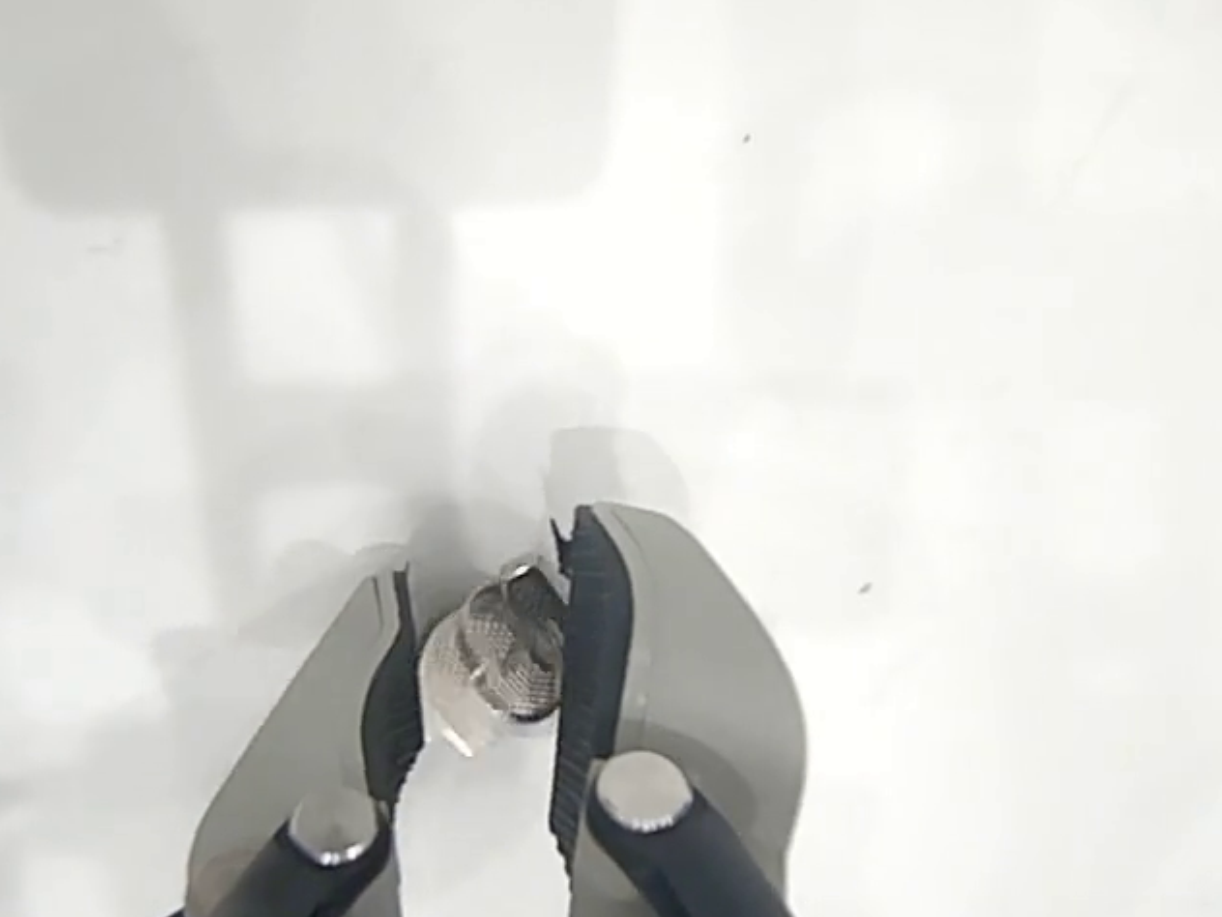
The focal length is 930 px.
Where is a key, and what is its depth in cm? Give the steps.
Pixel: (490, 678)
Opposite edges: (467, 600), (528, 725)
Apparent size = √((528 - 467)² + (725 - 600)²) = 139 px
Physical size ≈ 1.9 cm
Depth = focal length · physical size / apparent size = 930 · 1.9 / 139 = 12.7 cm
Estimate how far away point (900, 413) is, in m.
0.128
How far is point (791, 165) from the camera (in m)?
0.111
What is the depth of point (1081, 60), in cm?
10.7
